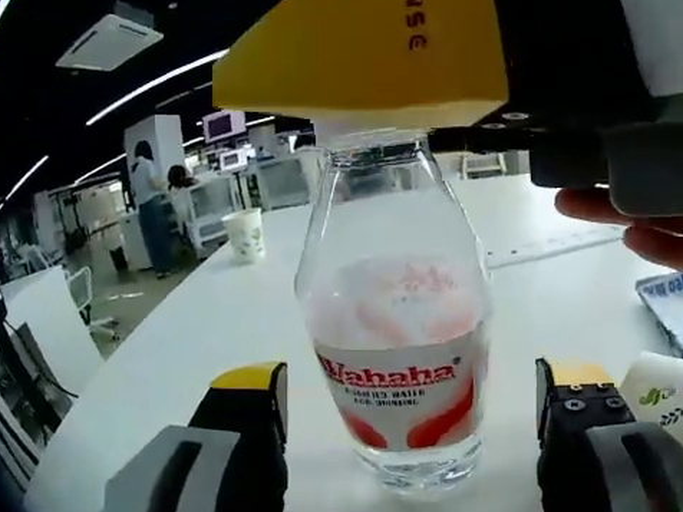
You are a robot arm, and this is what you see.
Q1. How far into the scene is the white table at pixel x=201, y=329, counting from the camera?
(1) 26.4 in
(2) 12.6 in
A1. 2

Q2. Find which of the spot at pixel x=421, y=445 and the spot at pixel x=501, y=435 lies farther from the camera.
(1) the spot at pixel x=501, y=435
(2) the spot at pixel x=421, y=445
A2. 1

Q3. Give me the direct distance from the spot at pixel x=327, y=426 to the white table at pixel x=201, y=329.
(1) 8.4 in
(2) 13.7 in
(3) 5.2 in
A3. 1

